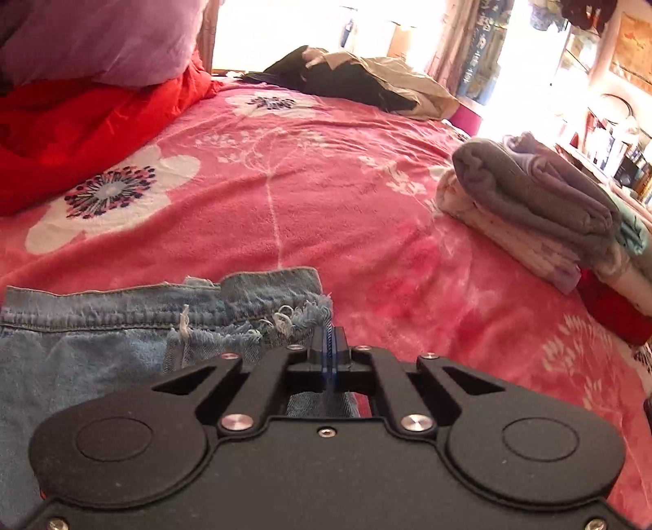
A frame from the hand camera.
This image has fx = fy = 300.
Of the spot at x=289, y=291 and the spot at x=519, y=76, the camera is farther from the spot at x=519, y=76.
The range from the camera to the spot at x=79, y=154 is 25 cm.
By my estimate, the spot at x=117, y=77 is 27 cm from the camera.
